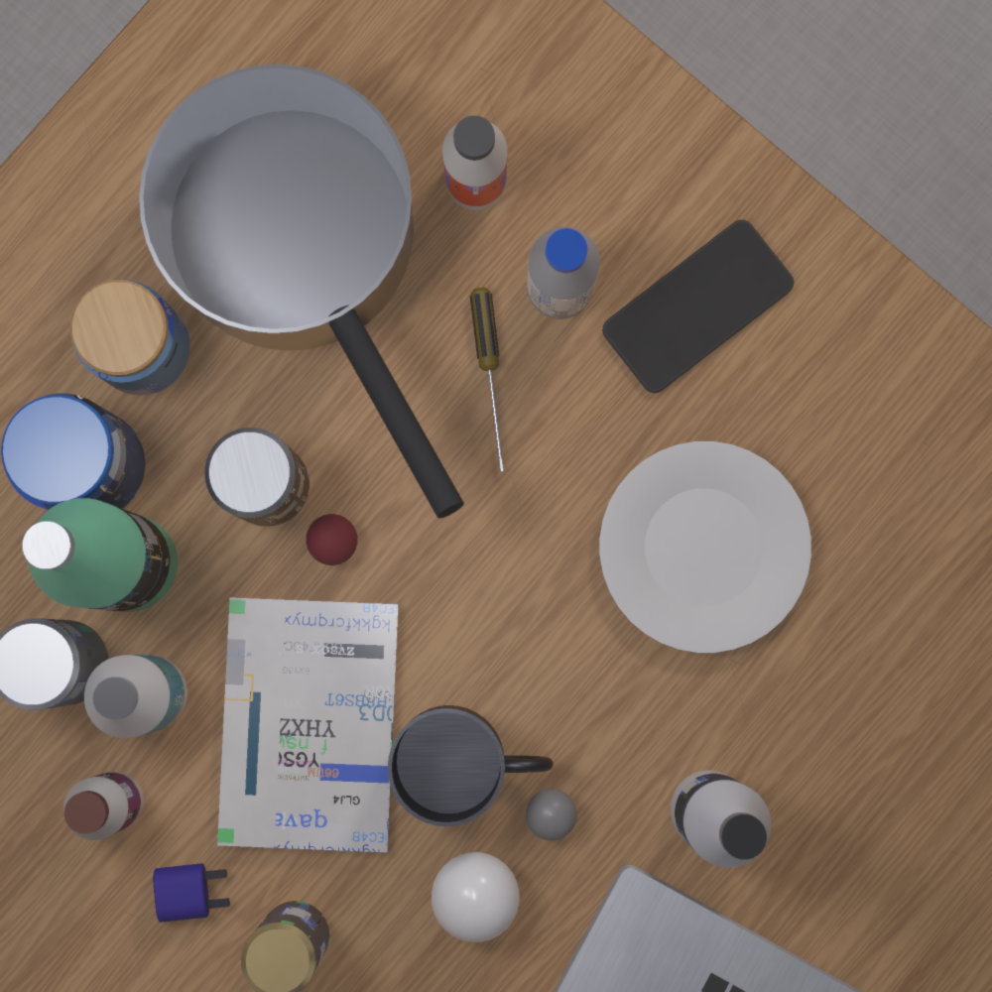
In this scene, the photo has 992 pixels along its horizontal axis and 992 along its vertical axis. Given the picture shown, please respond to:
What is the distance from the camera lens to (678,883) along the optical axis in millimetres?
1613

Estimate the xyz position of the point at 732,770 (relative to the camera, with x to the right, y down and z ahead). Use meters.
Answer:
(0.183, 0.213, 1.619)

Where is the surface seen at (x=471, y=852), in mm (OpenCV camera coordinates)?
(-18, 270, 1584)

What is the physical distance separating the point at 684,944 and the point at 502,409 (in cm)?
43.6

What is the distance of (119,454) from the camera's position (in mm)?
1521

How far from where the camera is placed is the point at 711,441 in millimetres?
1620

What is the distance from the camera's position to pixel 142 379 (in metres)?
1.557

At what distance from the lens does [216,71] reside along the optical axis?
1.657 meters

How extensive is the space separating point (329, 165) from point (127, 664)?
16.86 inches

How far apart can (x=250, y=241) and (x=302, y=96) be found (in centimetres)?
12.1

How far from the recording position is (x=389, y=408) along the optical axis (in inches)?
59.39

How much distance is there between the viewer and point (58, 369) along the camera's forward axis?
5.383 feet

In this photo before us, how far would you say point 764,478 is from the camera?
1621 mm

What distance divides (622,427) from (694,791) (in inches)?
11.79

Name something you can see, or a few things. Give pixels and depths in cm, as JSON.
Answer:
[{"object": "can", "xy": [286, 948], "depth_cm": 147.7}]
